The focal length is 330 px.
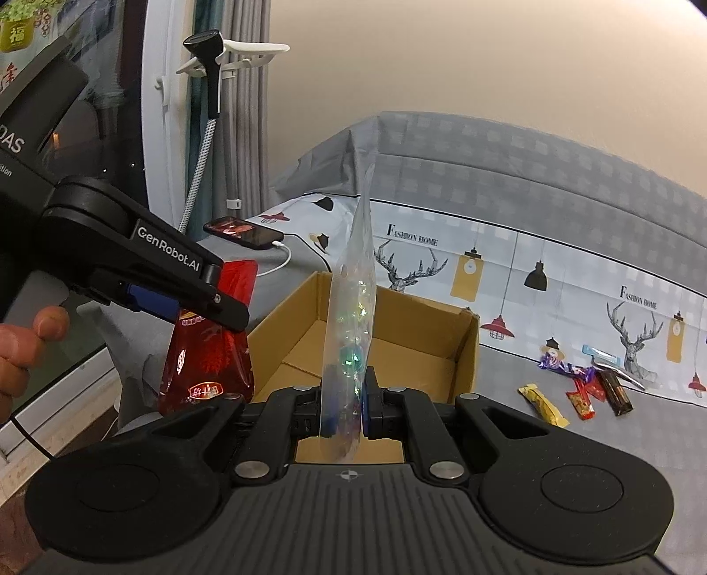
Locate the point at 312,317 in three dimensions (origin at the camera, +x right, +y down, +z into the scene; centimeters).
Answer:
(-7.1, 4.2, 59.8)

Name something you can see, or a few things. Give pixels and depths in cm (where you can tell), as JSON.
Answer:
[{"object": "clear candy bag", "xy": [349, 319]}, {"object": "sofa cover", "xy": [575, 283], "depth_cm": 65.3}]

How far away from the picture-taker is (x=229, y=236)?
22.65 inches

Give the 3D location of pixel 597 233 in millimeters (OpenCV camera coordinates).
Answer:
(591, -144, 621)

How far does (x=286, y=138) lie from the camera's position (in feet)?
3.59

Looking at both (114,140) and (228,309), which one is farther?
(114,140)

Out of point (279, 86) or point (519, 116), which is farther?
point (279, 86)

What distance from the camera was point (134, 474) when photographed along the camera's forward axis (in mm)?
47

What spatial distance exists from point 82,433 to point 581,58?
6.239 ft

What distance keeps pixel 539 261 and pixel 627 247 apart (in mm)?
253

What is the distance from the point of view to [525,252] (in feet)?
2.29

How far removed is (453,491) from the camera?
4.9cm

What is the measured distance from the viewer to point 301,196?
2.985ft

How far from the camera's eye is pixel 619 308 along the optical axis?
606mm

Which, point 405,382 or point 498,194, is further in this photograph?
point 498,194

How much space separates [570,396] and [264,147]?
3.983 feet

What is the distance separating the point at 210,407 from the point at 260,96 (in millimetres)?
1224

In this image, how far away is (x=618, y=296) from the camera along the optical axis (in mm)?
608
